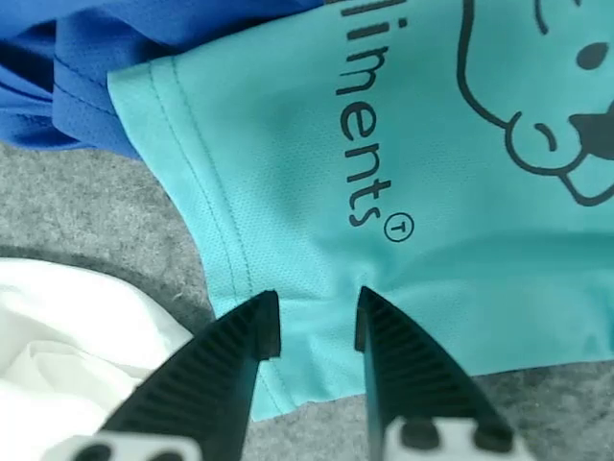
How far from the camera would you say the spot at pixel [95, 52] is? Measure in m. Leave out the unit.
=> 0.120
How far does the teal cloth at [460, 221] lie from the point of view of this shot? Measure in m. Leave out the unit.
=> 0.165
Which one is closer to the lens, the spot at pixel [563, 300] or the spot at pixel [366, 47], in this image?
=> spot at pixel [366, 47]
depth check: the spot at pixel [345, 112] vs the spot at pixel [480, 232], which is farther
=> spot at pixel [480, 232]
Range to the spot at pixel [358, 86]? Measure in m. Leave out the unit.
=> 0.142
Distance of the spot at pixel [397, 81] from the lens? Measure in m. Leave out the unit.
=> 0.145
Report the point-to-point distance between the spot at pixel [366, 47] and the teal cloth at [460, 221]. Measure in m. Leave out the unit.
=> 0.073
